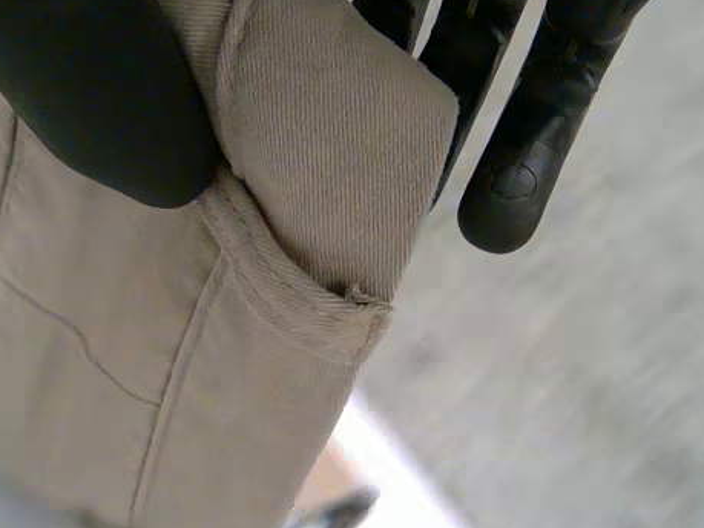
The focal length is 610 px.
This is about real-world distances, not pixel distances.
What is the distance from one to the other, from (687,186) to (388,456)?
0.329 m

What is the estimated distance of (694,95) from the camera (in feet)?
1.585

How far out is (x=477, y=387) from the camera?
522 millimetres

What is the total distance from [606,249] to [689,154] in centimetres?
9.6

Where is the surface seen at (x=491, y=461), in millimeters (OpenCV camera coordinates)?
(115, 163, 516)

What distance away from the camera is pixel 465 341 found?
0.526 metres

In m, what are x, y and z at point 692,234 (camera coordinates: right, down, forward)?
(0.262, -0.024, 0.480)

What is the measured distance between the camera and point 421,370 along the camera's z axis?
53.6 centimetres

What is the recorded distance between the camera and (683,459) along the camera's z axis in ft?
1.563

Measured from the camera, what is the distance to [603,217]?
499mm

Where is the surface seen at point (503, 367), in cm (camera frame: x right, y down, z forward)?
(12.6, 8.6, 51.6)

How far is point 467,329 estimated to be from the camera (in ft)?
1.726

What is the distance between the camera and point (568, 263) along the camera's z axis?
50.5 cm

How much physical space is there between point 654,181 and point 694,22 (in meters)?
0.131

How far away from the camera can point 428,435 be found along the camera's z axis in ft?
1.744

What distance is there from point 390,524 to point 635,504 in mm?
194

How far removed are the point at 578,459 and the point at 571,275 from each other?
0.146 m

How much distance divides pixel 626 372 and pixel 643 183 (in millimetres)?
150
